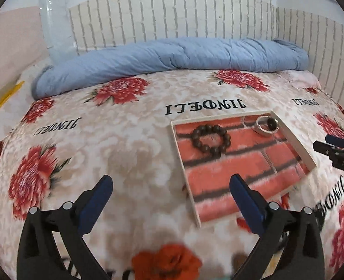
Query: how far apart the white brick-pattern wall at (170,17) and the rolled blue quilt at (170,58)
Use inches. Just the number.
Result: 20.0
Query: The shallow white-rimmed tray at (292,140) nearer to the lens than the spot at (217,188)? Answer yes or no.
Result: no
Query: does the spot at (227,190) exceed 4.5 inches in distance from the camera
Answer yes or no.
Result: yes
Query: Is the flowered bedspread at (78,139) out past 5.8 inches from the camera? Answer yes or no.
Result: yes
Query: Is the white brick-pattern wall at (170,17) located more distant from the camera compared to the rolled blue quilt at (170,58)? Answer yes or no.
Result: yes
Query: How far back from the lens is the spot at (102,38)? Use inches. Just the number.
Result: 30.7
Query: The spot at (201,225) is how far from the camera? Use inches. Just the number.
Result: 7.8
